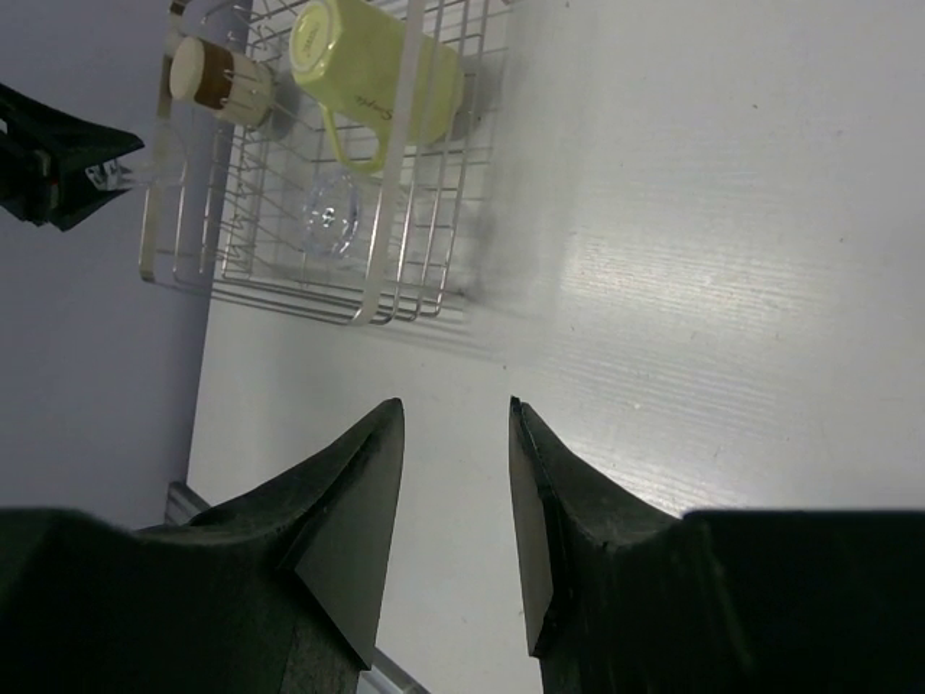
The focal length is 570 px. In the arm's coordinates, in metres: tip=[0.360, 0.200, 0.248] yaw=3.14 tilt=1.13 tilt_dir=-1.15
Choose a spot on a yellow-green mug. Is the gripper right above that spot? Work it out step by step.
Yellow-green mug: pixel (344, 42)
Spot straight below the gripper: (735, 405)
Gap right in the image ≈ -0.189 m
Gap up in the image ≈ 0.234 m
Image right, in the arm's axes = (cos(yaw), sin(yaw)) = (cos(3.14), sin(3.14)) = (-1.000, 0.002)
Image up, in the arm's axes = (-sin(yaw), cos(yaw)) = (-0.002, -1.000)
Move = gap right · image right + gap up · image up = -0.189 · (-1.000, 0.002) + 0.234 · (-0.002, -1.000) = (0.189, -0.234) m
Target = tip + move = (0.360, 0.200) + (0.189, -0.234) = (0.549, -0.034) m
Distance to move = √(0.189² + (-0.234)²) = 0.301 m
Lined up (within 0.02 m)? 0.301 ≥ 0.02, so no
